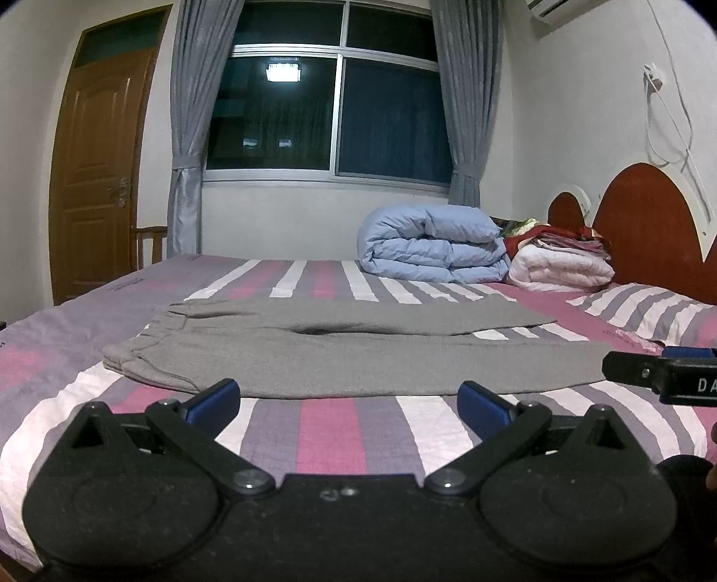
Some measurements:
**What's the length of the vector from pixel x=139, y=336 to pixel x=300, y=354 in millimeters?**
The actual distance between pixel x=139, y=336 and pixel x=300, y=354 is close to 264 millimetres.

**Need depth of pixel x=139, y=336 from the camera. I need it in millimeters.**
In camera coordinates, pixel x=139, y=336 has a depth of 454 millimetres.

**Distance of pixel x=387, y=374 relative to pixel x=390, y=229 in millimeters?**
From pixel x=390, y=229 to pixel x=387, y=374 it is 750 millimetres.

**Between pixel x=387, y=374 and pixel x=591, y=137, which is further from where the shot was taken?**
When pixel x=591, y=137 and pixel x=387, y=374 are compared by camera distance, the farther is pixel x=591, y=137.

